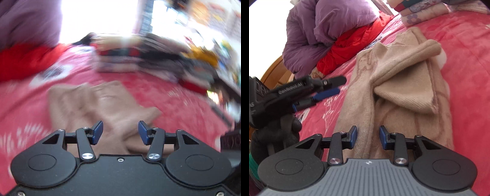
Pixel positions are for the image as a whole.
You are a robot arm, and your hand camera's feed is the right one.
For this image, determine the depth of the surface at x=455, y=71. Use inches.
approximately 5.2 in

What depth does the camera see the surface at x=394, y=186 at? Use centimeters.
approximately 3.8 cm

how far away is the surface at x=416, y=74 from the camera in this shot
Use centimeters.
approximately 14.7 cm

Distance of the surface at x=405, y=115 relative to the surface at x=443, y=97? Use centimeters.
approximately 5.4 cm

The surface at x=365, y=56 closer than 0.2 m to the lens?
no

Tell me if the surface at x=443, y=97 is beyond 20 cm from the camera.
no

